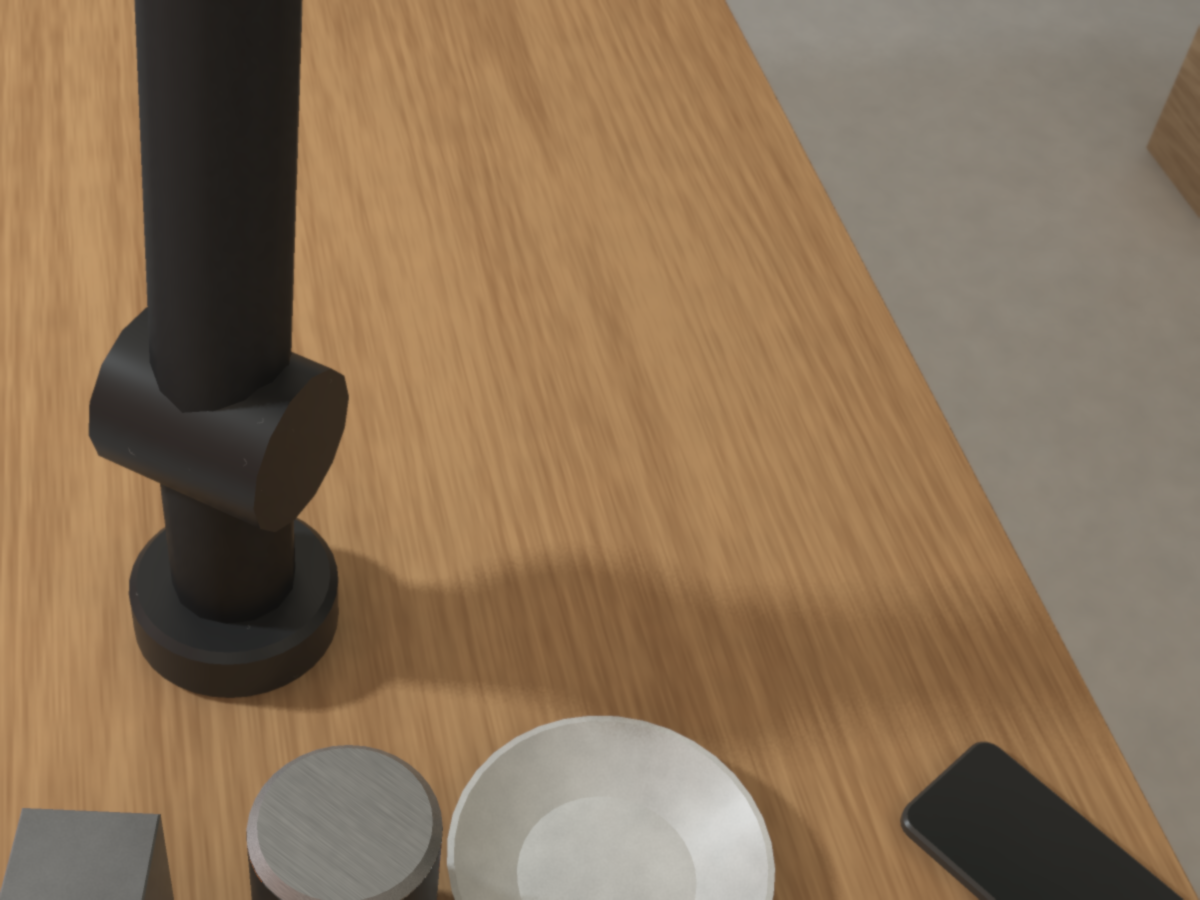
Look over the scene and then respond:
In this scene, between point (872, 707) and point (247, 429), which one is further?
point (872, 707)

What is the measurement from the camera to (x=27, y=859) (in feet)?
2.063

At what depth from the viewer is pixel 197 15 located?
0.550 m

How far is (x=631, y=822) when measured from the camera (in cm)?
75.2

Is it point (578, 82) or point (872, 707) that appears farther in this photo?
point (578, 82)

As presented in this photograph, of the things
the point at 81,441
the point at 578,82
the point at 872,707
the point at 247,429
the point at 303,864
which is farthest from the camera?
the point at 578,82

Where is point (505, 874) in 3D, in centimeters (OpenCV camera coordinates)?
(-4.2, 18.9, 72.3)

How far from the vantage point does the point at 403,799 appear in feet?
2.055

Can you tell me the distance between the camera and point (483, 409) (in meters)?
0.931

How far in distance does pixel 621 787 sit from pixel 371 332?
338 millimetres

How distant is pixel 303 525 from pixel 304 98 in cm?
41.8

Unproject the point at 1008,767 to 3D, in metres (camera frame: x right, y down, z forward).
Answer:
(0.199, 0.155, 0.792)

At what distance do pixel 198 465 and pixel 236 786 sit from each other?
0.165 meters

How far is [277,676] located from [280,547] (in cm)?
6.8

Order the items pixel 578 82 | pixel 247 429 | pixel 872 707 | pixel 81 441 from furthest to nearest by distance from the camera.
pixel 578 82 → pixel 81 441 → pixel 872 707 → pixel 247 429

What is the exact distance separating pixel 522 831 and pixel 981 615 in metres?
0.284

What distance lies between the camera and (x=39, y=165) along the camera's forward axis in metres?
1.036

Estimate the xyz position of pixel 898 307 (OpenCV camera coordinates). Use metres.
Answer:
(0.458, -0.219, 2.494)

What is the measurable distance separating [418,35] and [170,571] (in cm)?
54.7

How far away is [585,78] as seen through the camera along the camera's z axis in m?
1.173

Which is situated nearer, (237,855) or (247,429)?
(247,429)

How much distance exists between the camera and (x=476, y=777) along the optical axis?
737mm

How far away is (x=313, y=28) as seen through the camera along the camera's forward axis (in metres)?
1.178
